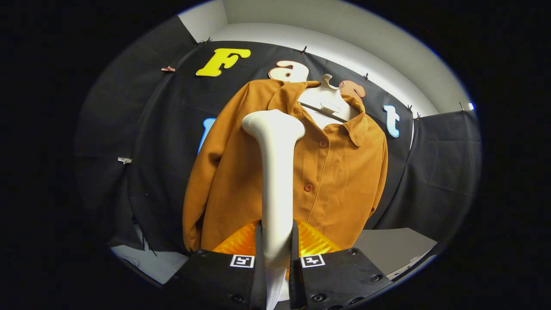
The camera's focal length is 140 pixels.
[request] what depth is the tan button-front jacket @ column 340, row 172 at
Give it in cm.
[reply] 26.5 cm
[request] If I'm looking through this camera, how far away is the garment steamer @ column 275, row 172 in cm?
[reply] 12.6 cm
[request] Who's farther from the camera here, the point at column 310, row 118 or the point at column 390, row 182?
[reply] the point at column 390, row 182
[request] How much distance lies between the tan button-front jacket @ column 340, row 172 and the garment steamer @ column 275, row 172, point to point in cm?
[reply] 18.9 cm
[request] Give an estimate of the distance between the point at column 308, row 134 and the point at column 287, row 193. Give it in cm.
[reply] 17.7 cm
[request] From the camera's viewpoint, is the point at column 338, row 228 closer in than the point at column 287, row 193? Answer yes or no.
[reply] no
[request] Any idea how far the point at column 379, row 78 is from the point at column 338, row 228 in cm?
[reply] 128.5 cm
